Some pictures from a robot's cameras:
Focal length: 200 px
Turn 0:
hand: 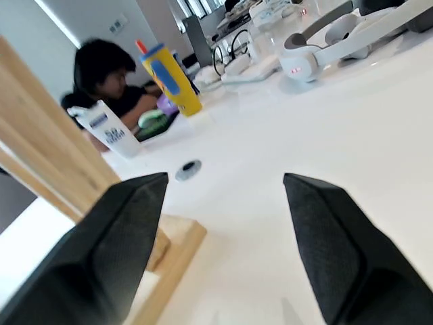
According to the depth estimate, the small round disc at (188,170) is 15.0 inches from the camera.
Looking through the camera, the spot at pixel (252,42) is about 21.7 inches away.
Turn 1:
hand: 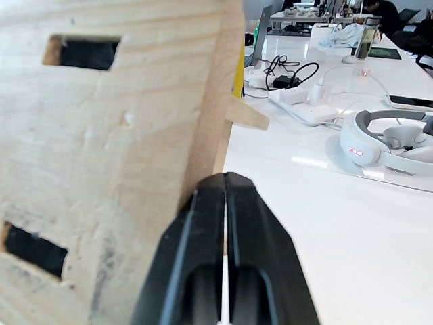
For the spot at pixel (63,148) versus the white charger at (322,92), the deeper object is the white charger at (322,92).
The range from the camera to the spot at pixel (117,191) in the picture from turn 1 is 3.1 inches.
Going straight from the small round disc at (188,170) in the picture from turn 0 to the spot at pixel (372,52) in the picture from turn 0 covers 15.0 inches.
